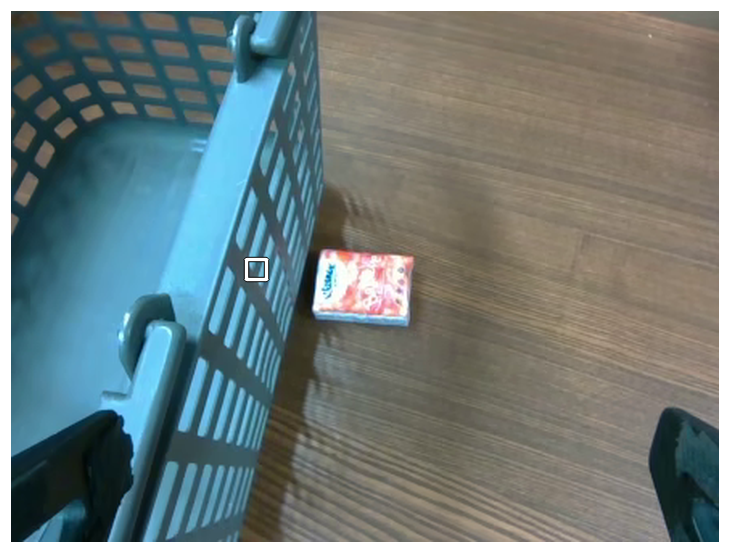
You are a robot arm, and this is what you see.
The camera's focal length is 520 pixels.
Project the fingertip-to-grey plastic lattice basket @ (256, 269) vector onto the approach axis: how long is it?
14.5 centimetres
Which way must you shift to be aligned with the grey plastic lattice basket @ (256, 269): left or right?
Left
